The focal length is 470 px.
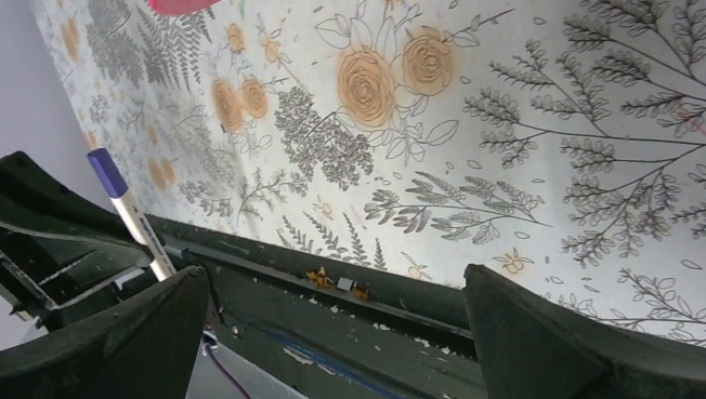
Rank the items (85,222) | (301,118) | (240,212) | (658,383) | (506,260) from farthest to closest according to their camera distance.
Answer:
(240,212), (85,222), (301,118), (506,260), (658,383)

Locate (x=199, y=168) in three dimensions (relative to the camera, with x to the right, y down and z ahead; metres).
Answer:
(-0.140, -0.028, 0.423)

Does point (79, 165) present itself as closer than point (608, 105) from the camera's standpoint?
No

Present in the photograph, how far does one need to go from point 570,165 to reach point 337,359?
255mm

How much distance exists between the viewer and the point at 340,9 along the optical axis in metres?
0.231

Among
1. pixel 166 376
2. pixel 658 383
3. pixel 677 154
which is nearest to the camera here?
pixel 658 383

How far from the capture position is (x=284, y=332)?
16.70 inches

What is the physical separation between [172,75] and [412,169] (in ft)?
0.841

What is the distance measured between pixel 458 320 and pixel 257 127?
18.5 centimetres

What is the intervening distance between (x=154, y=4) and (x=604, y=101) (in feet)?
0.509

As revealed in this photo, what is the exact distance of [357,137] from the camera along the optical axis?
25.7 cm

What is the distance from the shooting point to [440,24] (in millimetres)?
195

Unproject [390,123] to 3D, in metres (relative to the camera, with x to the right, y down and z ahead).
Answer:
(0.018, -0.038, 0.235)

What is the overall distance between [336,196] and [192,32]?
0.169 m

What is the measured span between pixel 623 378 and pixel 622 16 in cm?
12.5

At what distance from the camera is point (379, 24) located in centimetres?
21.8

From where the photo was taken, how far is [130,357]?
0.092m

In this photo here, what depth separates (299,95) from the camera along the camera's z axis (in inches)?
11.03

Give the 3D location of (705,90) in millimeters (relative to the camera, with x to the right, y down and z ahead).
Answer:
(103, -32, 141)

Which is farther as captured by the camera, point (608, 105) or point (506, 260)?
point (506, 260)

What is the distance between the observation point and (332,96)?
0.258m

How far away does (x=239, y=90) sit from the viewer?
0.324 metres

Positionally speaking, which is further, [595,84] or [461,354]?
[461,354]
